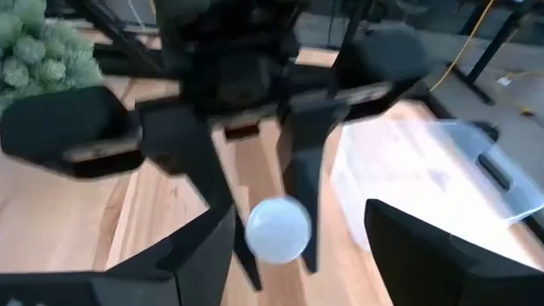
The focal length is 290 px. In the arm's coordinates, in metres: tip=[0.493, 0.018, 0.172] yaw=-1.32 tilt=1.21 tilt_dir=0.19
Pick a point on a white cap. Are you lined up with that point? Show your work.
White cap: pixel (277, 232)
Going straight down, the gripper lands at: (296, 237)
Gap right in the picture ~ -0.008 m
Gap up in the picture ~ 0.002 m
Picture right, in the arm's axes = (cos(yaw), sin(yaw)) = (cos(-1.32), sin(-1.32)) = (0.248, -0.969)
Picture up, in the arm's axes = (-sin(yaw), cos(yaw)) = (0.969, 0.248)
Move = gap right * picture right + gap up * picture up = -0.008 * (0.248, -0.969) + 0.002 * (0.969, 0.248) = (0.000, 0.008) m
Target = tip + move = (0.493, 0.018) + (0.000, 0.008) = (0.493, 0.026) m
Distance to move = sqrt(0.000**2 + 0.008**2) = 0.008 m
Lined up (within 0.02 m)? 0.008 < 0.02, so yes
